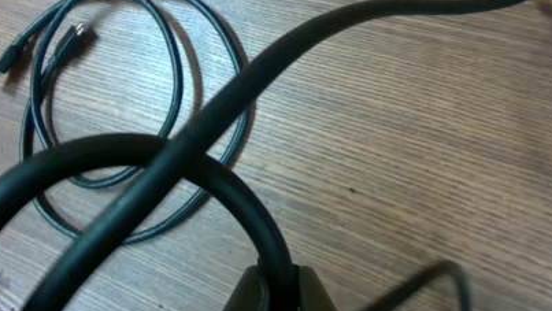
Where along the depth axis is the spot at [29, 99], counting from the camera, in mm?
I'd say 286mm.
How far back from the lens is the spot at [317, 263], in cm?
Its depth is about 23cm.
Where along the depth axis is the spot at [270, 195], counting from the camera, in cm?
Depth: 24cm.
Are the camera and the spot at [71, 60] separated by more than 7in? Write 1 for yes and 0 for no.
1
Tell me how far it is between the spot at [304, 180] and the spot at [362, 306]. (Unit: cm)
Around 7cm.
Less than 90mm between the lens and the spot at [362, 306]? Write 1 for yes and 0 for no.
0
